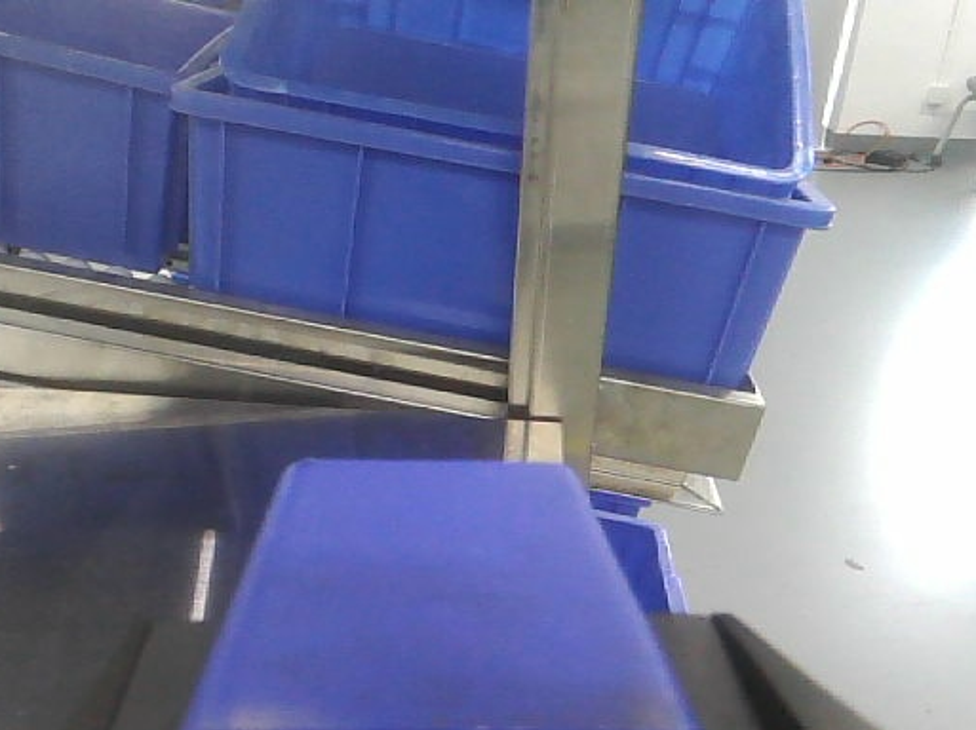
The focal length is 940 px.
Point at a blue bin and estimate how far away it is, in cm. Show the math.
Location: (438, 721)
Opposite edges: (200, 687), (678, 687)
Apparent size = 678 - 200 = 478 px
Physical size ≈ 3.8 cm
Distance from the camera = focal length · physical size / apparent size = 940 · 3.8 / 478 = 7.5 cm
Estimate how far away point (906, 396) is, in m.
2.410
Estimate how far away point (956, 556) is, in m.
1.816
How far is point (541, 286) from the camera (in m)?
0.632
